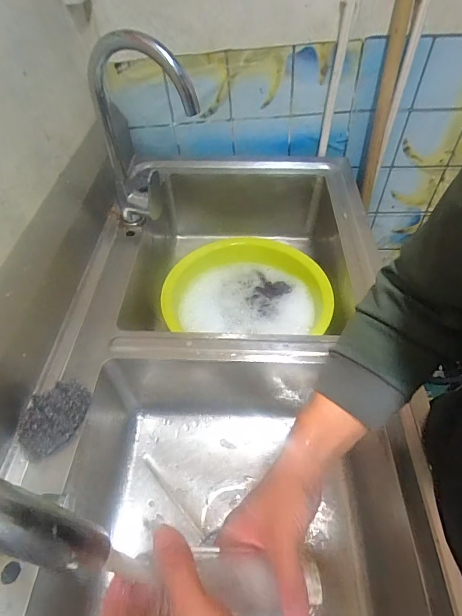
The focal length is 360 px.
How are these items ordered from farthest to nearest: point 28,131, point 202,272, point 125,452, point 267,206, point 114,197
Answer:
point 267,206 > point 202,272 > point 114,197 > point 125,452 > point 28,131

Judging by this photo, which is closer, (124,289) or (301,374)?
(301,374)

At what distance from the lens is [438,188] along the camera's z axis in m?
0.99

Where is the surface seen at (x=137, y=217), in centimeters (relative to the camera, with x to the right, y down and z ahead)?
(-19.6, -18.9, 75.4)

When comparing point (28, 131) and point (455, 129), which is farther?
point (455, 129)

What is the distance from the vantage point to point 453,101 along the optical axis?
0.82 meters

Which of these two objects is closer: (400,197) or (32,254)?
(32,254)

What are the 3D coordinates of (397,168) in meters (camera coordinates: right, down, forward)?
(0.445, -0.372, 0.959)

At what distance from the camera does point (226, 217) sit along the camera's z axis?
990 mm

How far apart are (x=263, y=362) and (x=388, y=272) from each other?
0.799 ft

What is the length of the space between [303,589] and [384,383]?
0.19 metres

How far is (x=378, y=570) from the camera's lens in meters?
0.51

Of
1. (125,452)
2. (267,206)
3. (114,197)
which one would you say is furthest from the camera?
(267,206)

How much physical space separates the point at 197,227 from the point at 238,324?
37.3 centimetres

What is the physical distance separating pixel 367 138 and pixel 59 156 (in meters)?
0.71

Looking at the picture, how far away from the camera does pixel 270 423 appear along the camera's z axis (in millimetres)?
700

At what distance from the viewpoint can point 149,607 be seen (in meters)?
0.26

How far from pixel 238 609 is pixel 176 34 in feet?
3.02

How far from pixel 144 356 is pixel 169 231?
0.56 meters

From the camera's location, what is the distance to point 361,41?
0.72 metres

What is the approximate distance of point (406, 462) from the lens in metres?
0.49

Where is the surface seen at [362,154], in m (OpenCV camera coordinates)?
(0.338, -0.395, 0.923)

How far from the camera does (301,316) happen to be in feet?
2.57
